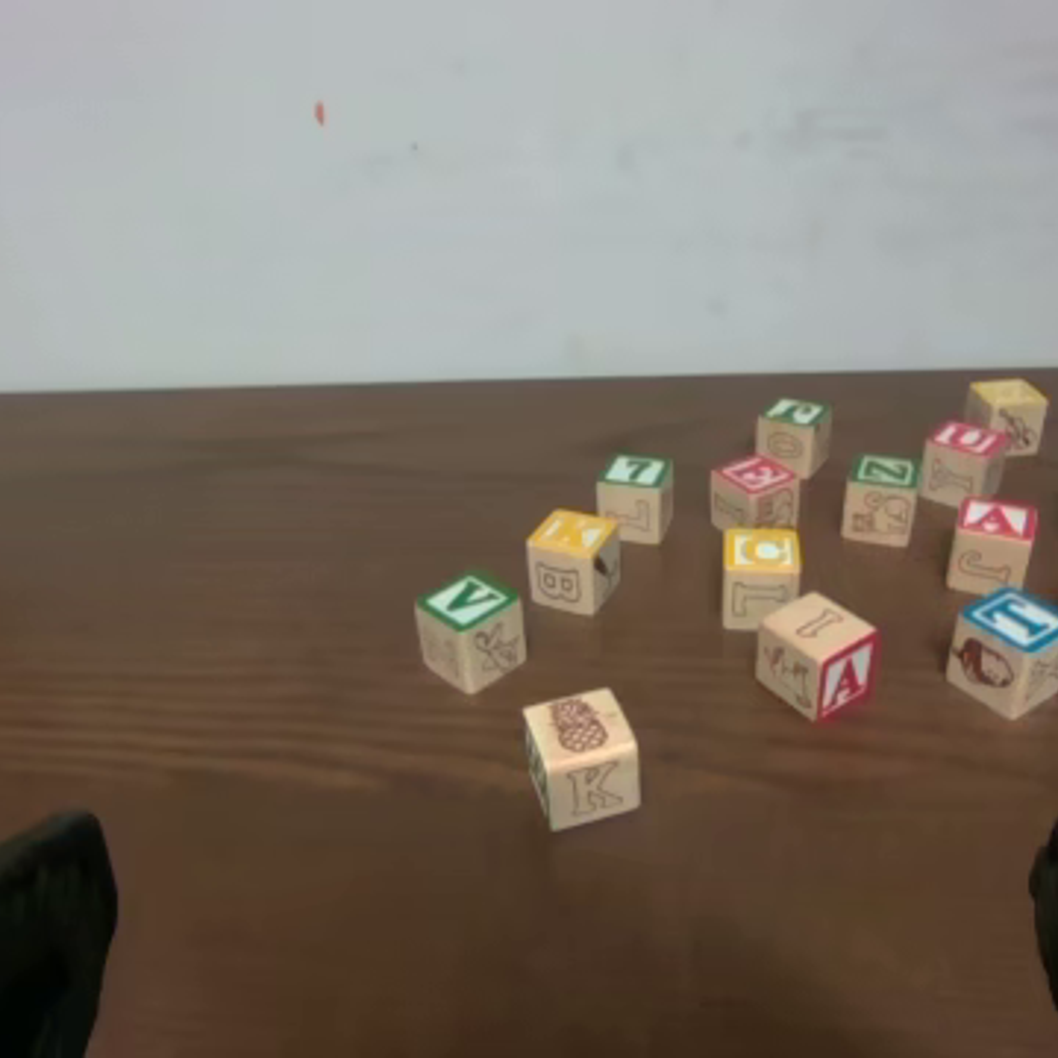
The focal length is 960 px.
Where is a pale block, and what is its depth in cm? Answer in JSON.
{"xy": [574, 548], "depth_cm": 39.1}
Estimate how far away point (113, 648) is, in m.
0.40
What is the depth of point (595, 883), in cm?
28.9
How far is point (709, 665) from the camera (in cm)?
37.1
